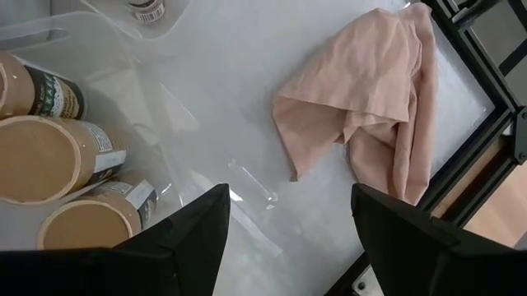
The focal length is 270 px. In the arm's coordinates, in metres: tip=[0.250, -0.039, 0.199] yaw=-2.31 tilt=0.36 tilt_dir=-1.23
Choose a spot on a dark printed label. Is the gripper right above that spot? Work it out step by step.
Dark printed label: pixel (59, 99)
Spot straight below the gripper: (246, 157)
Error right in the image ≈ -0.157 m
Error up in the image ≈ 0.053 m
Image right, in the arm's axes = (cos(yaw), sin(yaw)) = (cos(-2.31), sin(-2.31)) = (-0.674, -0.739)
Image up, in the arm's axes = (-sin(yaw), cos(yaw)) = (0.739, -0.674)
Move = error right × image right + error up × image up = -0.157 × (-0.674, -0.739) + 0.053 × (0.739, -0.674) = (0.145, 0.080) m
Goal = tip + move = (0.250, -0.039) + (0.145, 0.080) = (0.395, 0.041) m
Distance to move = √(0.145² + 0.080²) = 0.166 m
Lined up (within 0.02 m)? 0.166 ≥ 0.02, so no
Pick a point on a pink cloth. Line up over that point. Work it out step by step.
Pink cloth: pixel (357, 101)
Spot straight below the gripper: (246, 157)
Error right in the image ≈ 0.110 m
Error up in the image ≈ 0.061 m
Image right, in the arm's axes = (cos(yaw), sin(yaw)) = (cos(-2.31), sin(-2.31)) = (-0.674, -0.739)
Image up, in the arm's axes = (-sin(yaw), cos(yaw)) = (0.739, -0.674)
Move = error right × image right + error up × image up = 0.110 × (-0.674, -0.739) + 0.061 × (0.739, -0.674) = (-0.029, -0.122) m
Goal = tip + move = (0.250, -0.039) + (-0.029, -0.122) = (0.221, -0.161) m
Distance to move = √((-0.029)² + (-0.122)²) = 0.125 m
Lined up to begin with (within 0.02 m)? 0.125 ≥ 0.02, so no
